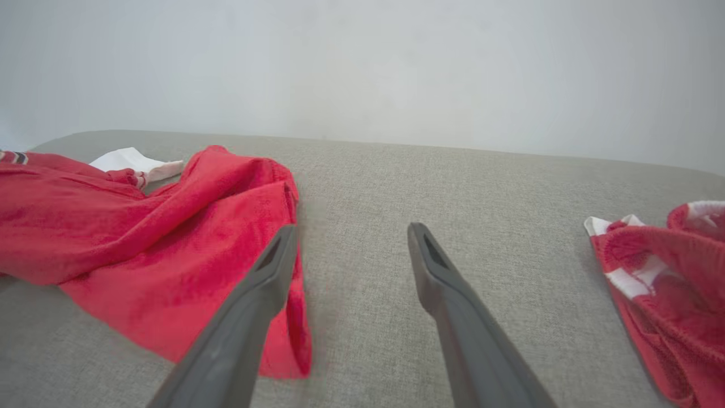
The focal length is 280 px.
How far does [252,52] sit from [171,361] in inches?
19.66

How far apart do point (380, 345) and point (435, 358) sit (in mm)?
28

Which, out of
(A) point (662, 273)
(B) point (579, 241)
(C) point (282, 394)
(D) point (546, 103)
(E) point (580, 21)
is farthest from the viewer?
(D) point (546, 103)

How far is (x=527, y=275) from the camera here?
17.4cm

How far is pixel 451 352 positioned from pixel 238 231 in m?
0.175

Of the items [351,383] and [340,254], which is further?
[340,254]

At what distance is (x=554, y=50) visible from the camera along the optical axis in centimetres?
36.1

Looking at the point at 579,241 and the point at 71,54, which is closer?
the point at 579,241

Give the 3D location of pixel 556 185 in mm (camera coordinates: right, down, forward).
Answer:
(179, -37, 255)

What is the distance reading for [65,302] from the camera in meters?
0.164

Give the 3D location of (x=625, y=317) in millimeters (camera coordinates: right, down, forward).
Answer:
(143, 50, 147)

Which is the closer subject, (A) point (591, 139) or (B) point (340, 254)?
(B) point (340, 254)

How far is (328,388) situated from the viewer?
0.425 feet

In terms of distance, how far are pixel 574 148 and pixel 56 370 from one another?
1.978 ft

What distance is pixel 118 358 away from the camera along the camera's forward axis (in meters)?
0.139

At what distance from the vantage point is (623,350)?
5.38 inches

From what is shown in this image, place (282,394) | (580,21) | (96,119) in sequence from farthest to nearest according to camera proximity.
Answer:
(96,119)
(580,21)
(282,394)

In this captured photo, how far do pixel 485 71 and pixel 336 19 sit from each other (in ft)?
0.764

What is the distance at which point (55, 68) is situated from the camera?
0.593m

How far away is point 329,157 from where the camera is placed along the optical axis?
0.990 ft

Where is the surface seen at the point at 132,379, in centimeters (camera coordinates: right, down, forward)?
(-11.4, 7.6, 13.2)

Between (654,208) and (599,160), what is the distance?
92 mm

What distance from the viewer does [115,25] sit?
1.631 ft
